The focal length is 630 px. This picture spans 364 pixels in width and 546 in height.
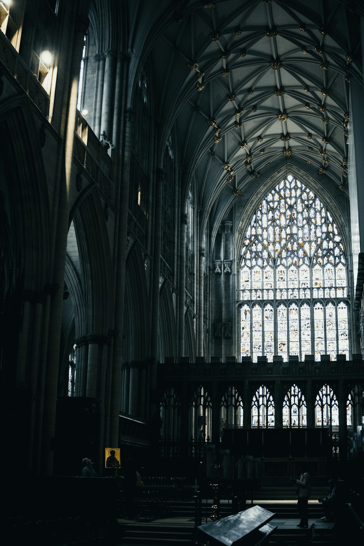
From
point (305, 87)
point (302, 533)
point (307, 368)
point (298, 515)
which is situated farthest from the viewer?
point (305, 87)

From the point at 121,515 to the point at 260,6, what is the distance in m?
20.7

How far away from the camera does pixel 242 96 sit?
31.8 meters

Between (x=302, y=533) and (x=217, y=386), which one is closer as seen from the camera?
(x=302, y=533)

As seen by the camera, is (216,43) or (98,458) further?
(216,43)

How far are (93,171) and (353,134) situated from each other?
10162 millimetres

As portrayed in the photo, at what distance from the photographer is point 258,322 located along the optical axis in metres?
37.9

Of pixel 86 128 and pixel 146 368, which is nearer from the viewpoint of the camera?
pixel 86 128

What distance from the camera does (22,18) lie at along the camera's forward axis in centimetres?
1480

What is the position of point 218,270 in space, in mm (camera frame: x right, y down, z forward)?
(2260, -124, 39125)

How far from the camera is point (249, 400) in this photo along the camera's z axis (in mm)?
23828

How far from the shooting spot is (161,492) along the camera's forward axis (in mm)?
16594

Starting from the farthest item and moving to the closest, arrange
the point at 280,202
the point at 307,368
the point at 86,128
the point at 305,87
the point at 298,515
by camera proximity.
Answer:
the point at 280,202
the point at 305,87
the point at 307,368
the point at 86,128
the point at 298,515

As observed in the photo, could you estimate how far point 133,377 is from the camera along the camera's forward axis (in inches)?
925

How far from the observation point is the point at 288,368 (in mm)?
23812

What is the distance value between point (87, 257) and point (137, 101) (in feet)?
26.7

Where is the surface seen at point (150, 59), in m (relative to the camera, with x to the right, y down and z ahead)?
(-1.28, -8.76, 26.00)

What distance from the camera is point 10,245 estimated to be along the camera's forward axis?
591 inches

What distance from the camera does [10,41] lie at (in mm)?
14320

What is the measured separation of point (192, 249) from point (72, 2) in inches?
736

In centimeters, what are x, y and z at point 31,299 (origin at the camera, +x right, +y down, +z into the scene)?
(-347, 60, 1459)

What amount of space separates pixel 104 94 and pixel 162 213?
8.16 metres

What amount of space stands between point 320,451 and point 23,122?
15058mm
